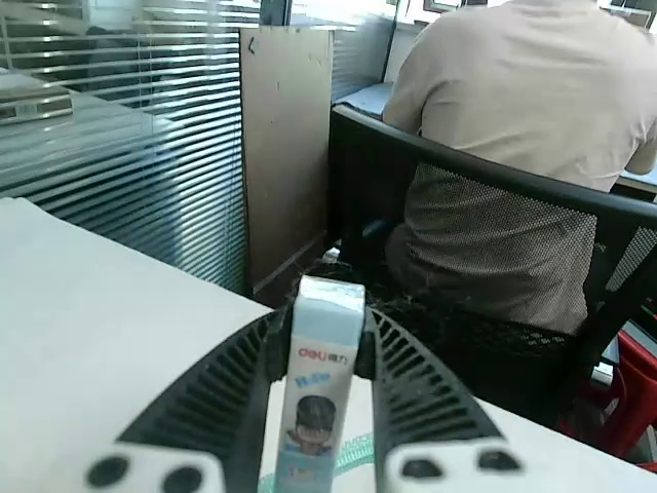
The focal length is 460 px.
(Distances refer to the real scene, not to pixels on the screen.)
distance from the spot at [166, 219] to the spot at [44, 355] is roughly 614 millimeters
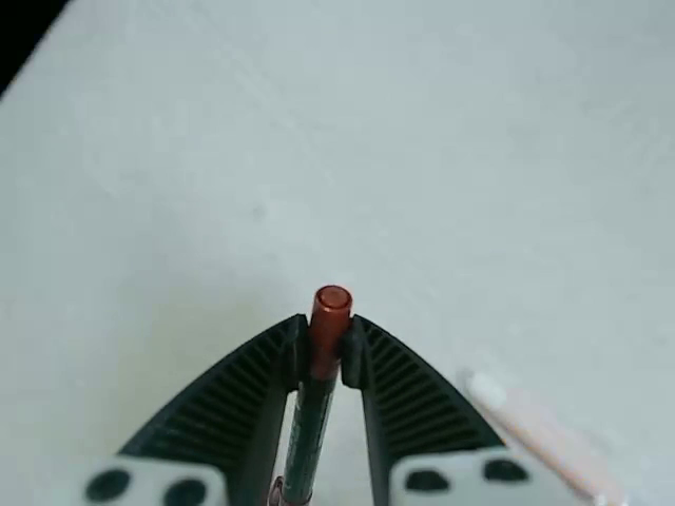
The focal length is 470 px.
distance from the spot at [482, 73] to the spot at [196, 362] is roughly 190 millimeters
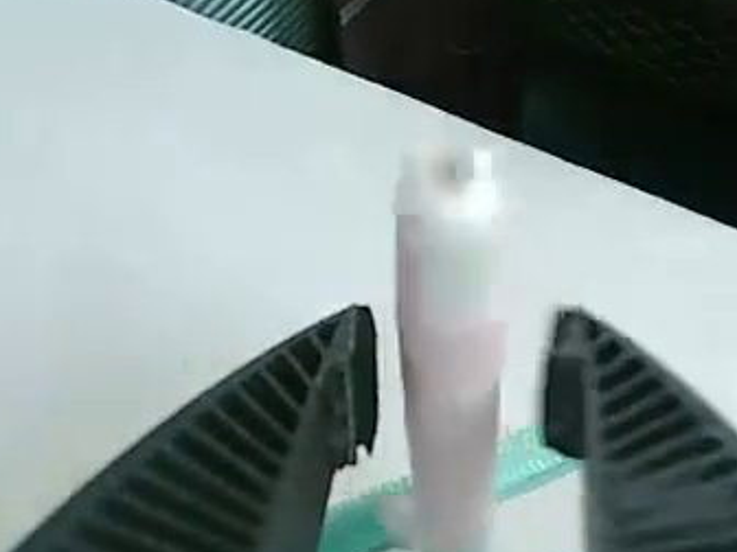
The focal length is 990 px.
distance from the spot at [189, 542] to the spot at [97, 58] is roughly 458 millimeters
